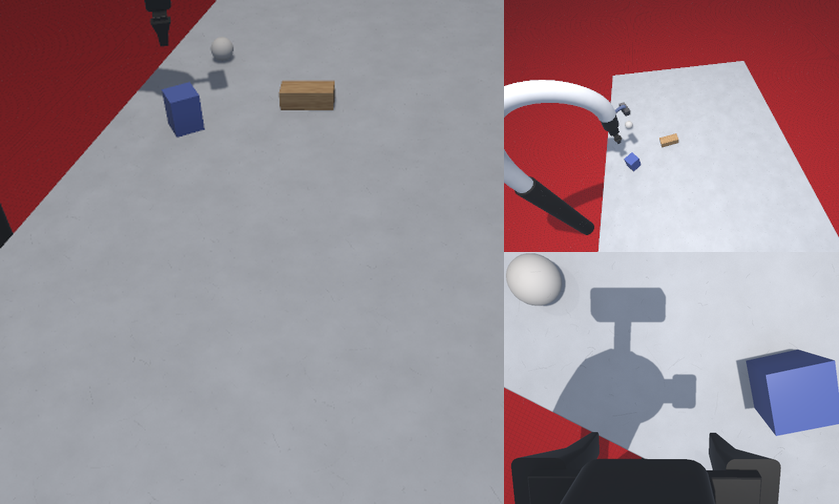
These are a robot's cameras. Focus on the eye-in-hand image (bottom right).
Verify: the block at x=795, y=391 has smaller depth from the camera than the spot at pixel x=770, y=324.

yes

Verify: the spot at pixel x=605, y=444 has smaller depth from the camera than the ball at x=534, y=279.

no

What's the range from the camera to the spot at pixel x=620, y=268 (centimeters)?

Somewhere near 24.7 cm.

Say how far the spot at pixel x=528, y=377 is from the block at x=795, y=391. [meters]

0.247 m

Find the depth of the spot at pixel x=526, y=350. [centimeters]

26.8 cm from the camera.

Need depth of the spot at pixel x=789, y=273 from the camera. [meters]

Approximately 0.242 m.

